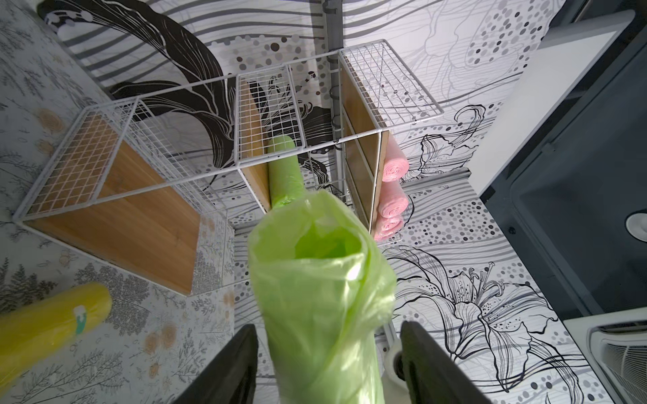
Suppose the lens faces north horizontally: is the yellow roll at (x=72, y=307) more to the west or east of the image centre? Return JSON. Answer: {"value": "west"}
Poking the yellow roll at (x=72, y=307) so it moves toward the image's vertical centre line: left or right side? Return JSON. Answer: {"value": "left"}
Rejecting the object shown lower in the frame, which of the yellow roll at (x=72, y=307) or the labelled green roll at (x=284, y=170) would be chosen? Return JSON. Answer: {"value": "the labelled green roll"}
